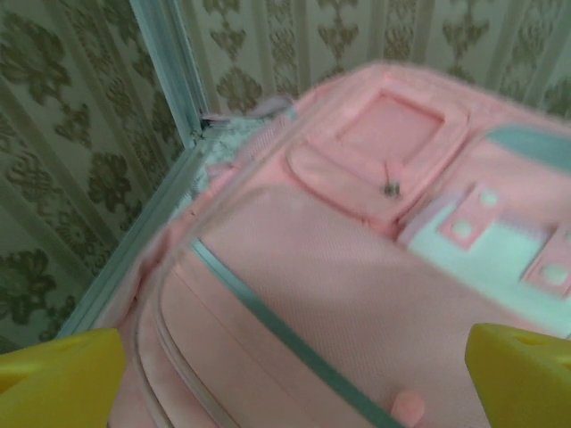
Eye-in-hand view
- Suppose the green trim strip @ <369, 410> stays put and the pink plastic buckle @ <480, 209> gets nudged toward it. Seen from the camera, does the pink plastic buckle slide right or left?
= left
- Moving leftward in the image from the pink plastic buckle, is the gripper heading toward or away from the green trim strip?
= toward
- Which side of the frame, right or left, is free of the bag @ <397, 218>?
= left
